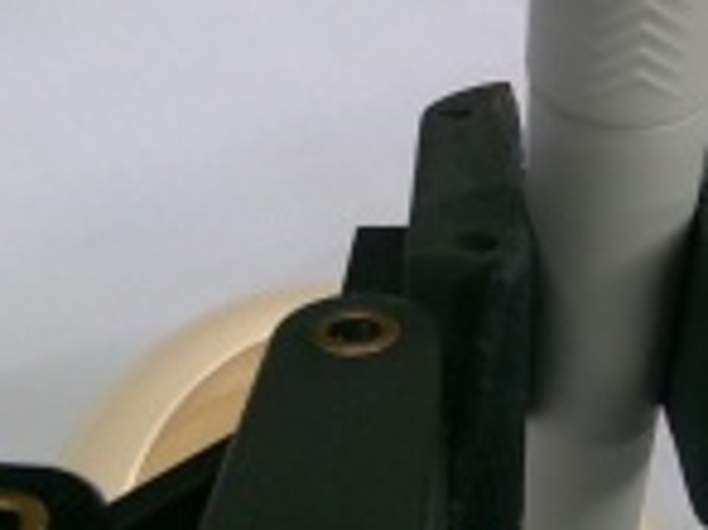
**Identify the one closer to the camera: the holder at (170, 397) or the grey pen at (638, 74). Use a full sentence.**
Of the holder at (170, 397) and the grey pen at (638, 74), the camera is closer to the grey pen.

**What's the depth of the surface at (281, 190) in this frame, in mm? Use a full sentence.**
The camera sees the surface at (281, 190) at a depth of 302 mm.

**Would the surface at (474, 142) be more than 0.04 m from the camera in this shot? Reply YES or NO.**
YES

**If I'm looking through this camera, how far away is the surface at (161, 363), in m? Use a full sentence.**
From the lens, the surface at (161, 363) is about 0.171 m away.

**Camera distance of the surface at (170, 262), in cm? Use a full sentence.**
From where the picture was taken, the surface at (170, 262) is about 28.4 cm away.

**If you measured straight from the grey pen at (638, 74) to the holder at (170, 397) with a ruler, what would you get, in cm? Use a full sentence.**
The actual distance between the grey pen at (638, 74) and the holder at (170, 397) is close to 10.7 cm.

